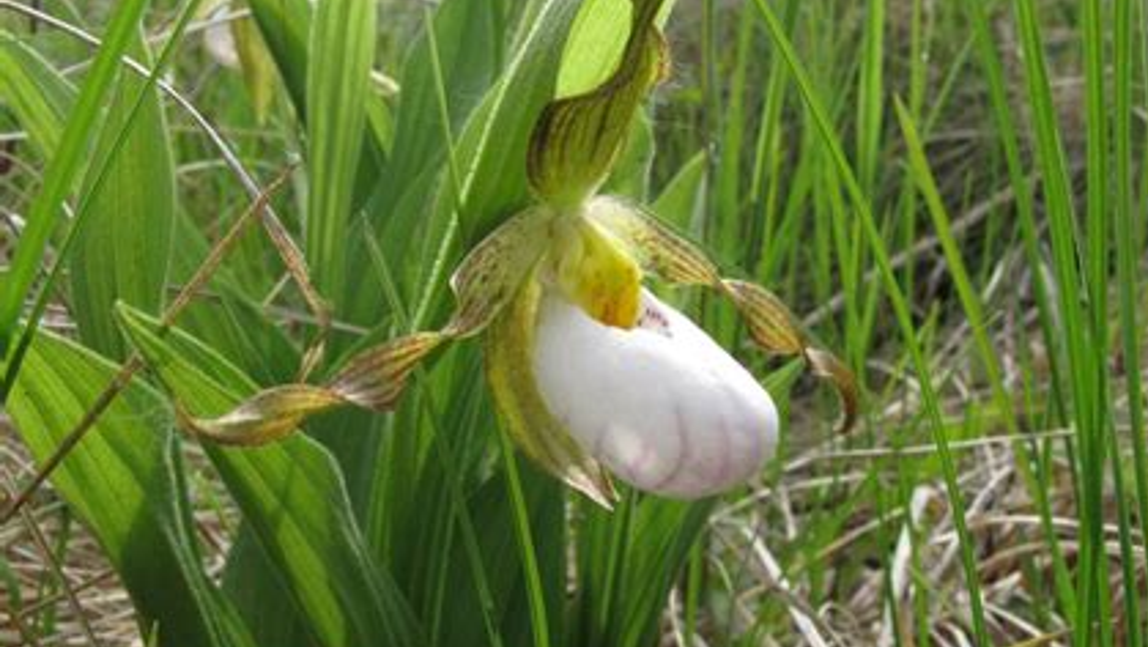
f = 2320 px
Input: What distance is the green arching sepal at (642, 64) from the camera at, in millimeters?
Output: 189 millimeters
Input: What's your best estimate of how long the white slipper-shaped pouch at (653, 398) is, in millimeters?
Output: 22 millimeters
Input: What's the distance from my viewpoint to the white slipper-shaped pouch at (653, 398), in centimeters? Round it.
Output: 19 centimeters
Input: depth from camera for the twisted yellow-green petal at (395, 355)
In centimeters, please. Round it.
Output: 19 centimeters
